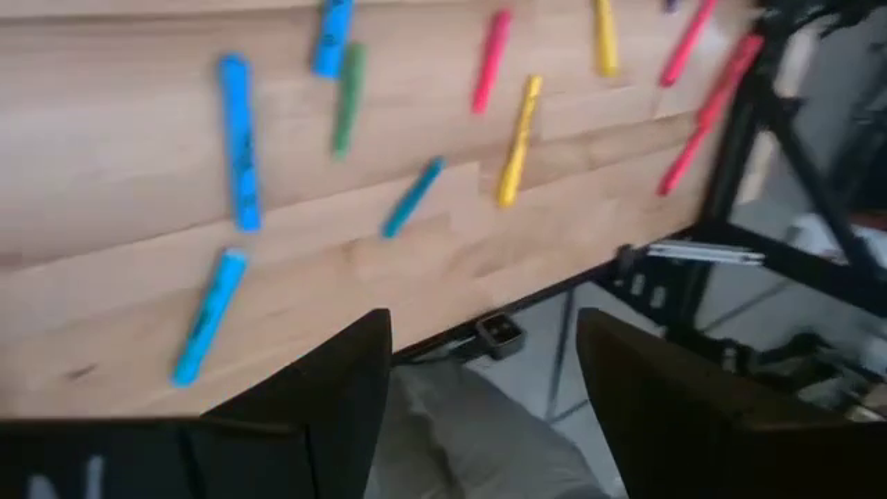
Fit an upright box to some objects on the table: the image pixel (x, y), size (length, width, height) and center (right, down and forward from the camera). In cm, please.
blue marker: [232, 265]; [12.7, 1.8, 1.5]; [-18.9, 5.6, 35.9] cm

